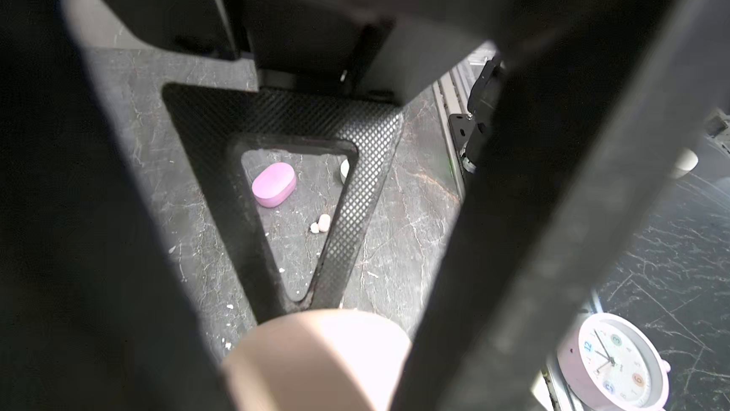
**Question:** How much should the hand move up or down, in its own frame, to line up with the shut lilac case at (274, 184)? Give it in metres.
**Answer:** 0.047 metres down

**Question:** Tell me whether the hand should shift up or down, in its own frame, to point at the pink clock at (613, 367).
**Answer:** down

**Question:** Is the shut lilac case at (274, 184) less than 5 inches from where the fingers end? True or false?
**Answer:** false

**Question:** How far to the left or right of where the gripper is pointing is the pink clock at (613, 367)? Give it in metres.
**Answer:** 0.236 metres right

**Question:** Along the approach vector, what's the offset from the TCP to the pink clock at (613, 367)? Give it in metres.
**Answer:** 0.123 metres

